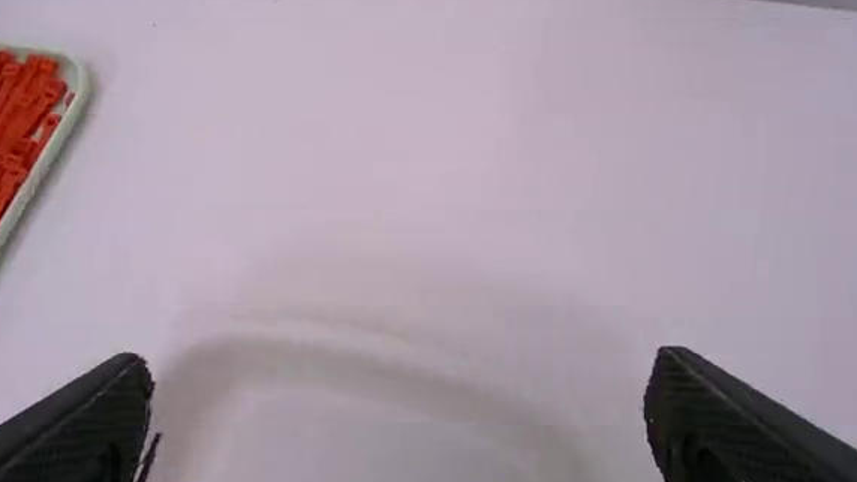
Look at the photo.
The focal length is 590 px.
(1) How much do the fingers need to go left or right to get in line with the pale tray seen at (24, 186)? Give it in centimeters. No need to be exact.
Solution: 20 centimeters to the left
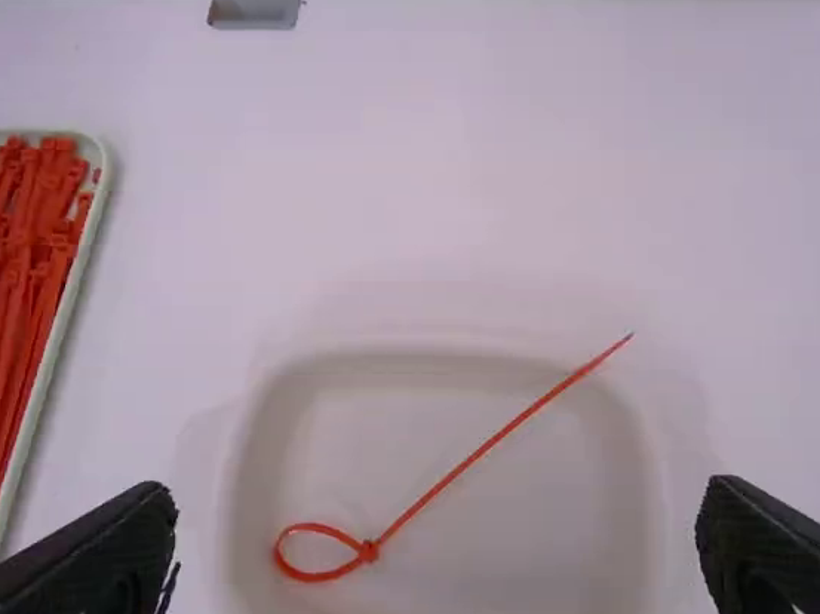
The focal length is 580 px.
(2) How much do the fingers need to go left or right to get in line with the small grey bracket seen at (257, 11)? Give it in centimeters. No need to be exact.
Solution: 13 centimeters to the left
